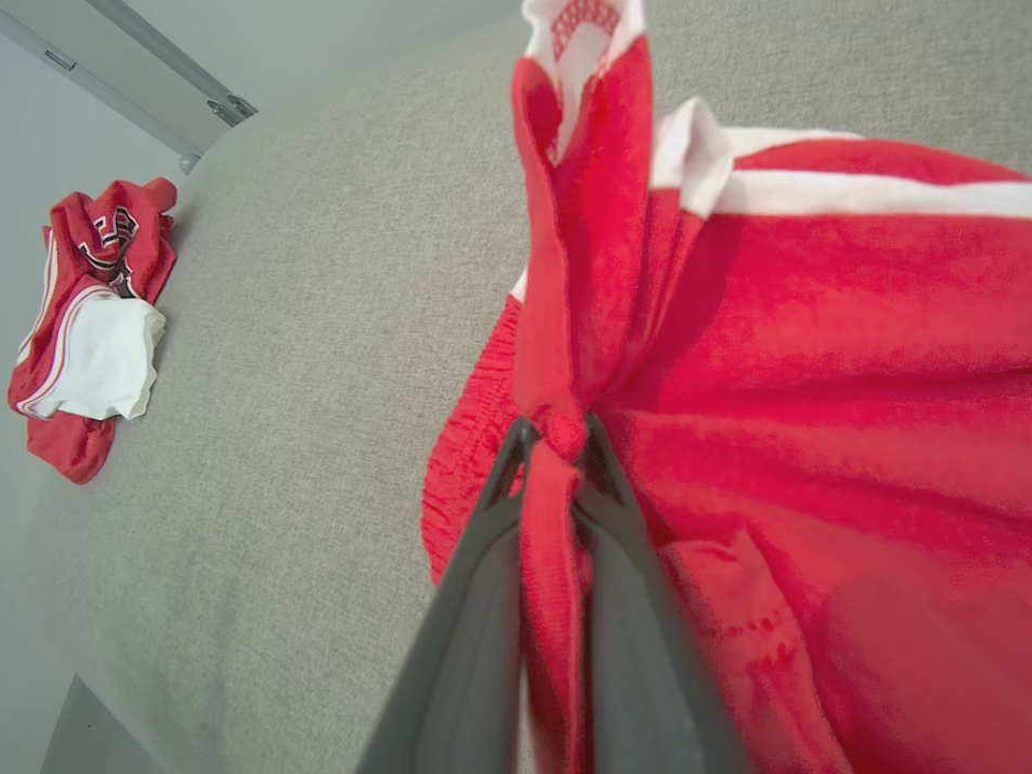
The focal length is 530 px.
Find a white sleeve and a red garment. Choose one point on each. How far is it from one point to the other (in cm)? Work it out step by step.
White sleeve: at (108, 374), depth ≈ 39.1 cm
Red garment: at (112, 256), depth ≈ 43.5 cm
Difference across the image ≈ 10.5 cm
Depth difference = 43.5 - 39.1 = 4.4 cm
Total distance = √(difference across the image² + depth difference²) = √(10.5² + 4.4²) = 11.4 cm
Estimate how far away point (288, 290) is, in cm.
32.0
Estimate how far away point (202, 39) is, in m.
0.818
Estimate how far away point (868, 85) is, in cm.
18.5
